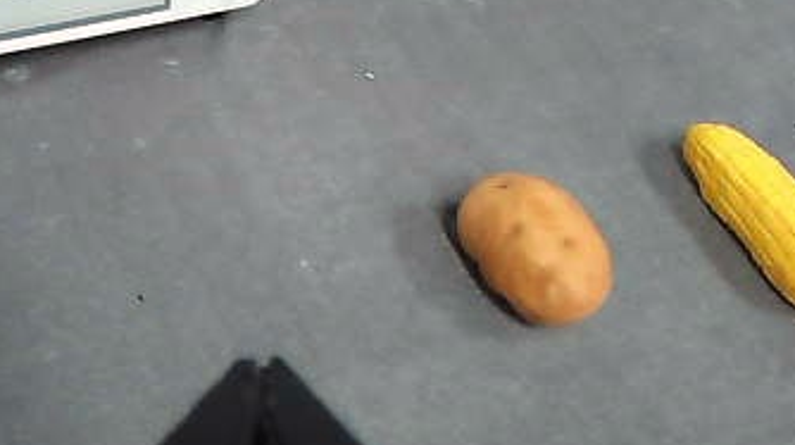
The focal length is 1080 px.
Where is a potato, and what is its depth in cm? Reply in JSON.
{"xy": [529, 234], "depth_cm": 55.2}
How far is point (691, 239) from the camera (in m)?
0.640
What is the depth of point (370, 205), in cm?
61.6
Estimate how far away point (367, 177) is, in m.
0.630
